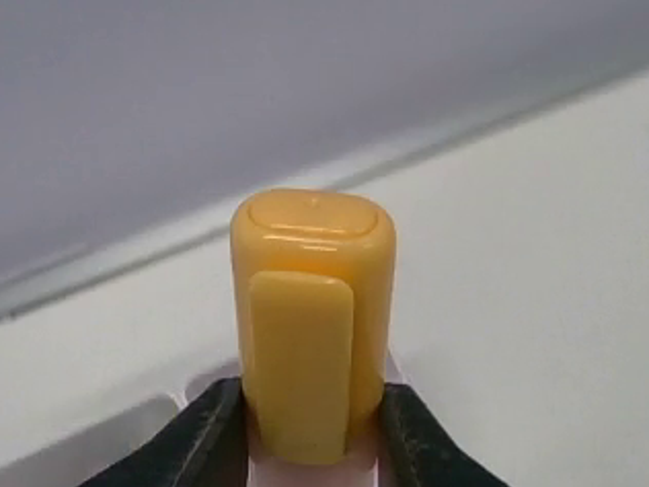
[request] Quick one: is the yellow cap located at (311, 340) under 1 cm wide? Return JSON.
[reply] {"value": false}
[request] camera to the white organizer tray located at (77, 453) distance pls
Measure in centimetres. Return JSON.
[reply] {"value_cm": 37.4}
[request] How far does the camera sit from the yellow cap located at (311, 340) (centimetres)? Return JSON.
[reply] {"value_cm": 11.8}
